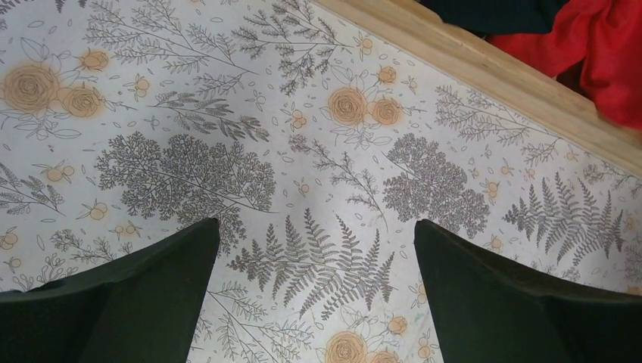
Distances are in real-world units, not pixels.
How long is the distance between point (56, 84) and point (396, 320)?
0.38m

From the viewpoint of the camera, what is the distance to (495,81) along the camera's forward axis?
32.4 cm

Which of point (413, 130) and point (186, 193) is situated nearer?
point (186, 193)

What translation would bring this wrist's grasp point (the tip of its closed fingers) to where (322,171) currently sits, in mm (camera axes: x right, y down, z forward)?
(3, -32, 165)

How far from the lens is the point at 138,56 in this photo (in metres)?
0.29

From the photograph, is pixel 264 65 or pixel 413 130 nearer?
pixel 264 65

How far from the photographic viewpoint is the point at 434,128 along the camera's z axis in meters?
0.34

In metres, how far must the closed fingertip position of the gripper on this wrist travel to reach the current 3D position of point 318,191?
0.16

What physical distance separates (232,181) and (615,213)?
0.43 meters

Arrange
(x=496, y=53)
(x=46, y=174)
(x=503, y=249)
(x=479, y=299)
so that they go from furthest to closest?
1. (x=503, y=249)
2. (x=496, y=53)
3. (x=46, y=174)
4. (x=479, y=299)

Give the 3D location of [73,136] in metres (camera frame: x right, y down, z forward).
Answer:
(-0.215, -0.041, 0.278)

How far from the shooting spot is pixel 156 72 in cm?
29.5

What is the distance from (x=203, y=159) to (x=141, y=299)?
225mm

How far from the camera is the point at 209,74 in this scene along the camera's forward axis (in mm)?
303

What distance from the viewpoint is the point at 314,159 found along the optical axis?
31.4 cm

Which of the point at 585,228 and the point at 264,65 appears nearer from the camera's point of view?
the point at 264,65

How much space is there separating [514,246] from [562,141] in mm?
137

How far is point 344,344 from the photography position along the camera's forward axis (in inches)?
11.97

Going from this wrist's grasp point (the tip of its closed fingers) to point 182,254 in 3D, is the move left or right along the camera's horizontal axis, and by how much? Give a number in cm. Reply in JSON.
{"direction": "left", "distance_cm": 4.5}

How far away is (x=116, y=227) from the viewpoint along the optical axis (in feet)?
0.91

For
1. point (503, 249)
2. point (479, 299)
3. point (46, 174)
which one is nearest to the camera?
point (479, 299)

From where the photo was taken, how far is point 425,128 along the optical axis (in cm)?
33.8

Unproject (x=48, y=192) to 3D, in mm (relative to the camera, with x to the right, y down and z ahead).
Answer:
(-230, 7, 271)

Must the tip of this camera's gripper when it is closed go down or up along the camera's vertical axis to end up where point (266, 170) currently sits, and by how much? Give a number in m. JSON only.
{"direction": "up", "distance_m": 0.033}

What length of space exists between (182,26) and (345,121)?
178 millimetres

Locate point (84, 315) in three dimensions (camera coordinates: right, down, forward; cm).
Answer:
(-4.8, 2.7, 6.5)
